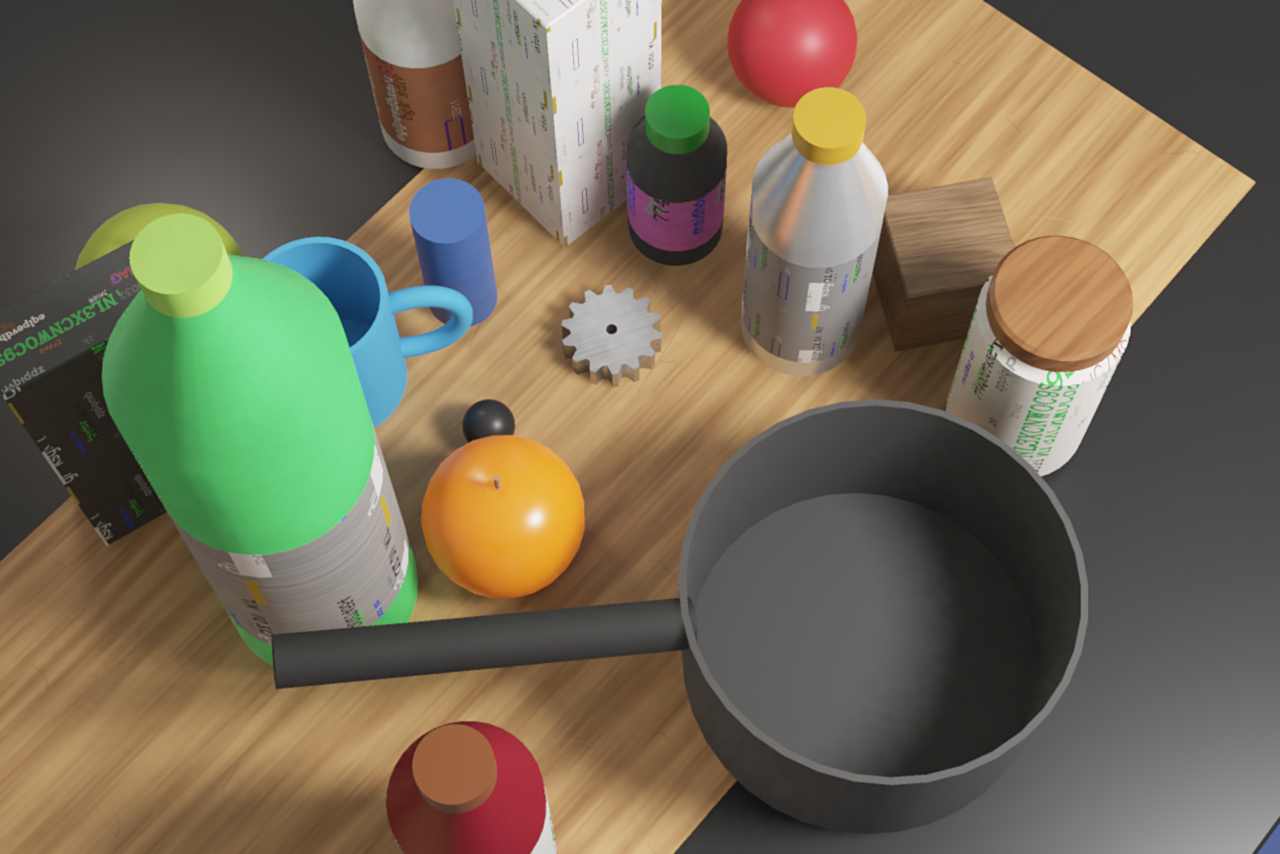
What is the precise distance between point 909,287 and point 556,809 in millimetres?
290

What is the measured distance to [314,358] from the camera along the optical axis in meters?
0.69

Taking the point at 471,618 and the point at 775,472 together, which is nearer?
the point at 471,618

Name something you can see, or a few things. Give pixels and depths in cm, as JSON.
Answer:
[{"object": "ball", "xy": [487, 420], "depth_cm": 92.2}, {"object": "cylinder", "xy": [454, 244], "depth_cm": 89.8}]

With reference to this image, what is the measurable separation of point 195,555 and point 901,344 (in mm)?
362

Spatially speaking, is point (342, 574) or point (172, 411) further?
point (342, 574)

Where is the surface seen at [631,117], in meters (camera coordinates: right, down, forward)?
(-0.004, -0.149, 0.938)

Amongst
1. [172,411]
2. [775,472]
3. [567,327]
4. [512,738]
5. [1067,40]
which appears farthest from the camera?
[1067,40]

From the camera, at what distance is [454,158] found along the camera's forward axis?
1.00 meters

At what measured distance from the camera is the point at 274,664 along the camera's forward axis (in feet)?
2.54

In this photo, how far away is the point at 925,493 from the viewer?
912 millimetres

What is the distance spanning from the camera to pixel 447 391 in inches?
37.65

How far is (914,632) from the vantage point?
898mm

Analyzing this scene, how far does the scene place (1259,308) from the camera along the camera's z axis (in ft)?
3.20

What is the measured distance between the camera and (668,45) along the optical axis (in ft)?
3.42

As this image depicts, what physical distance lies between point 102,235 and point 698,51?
0.33 metres

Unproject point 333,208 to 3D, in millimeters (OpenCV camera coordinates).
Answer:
(-157, -112, 1003)

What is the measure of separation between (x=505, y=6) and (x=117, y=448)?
0.26 metres
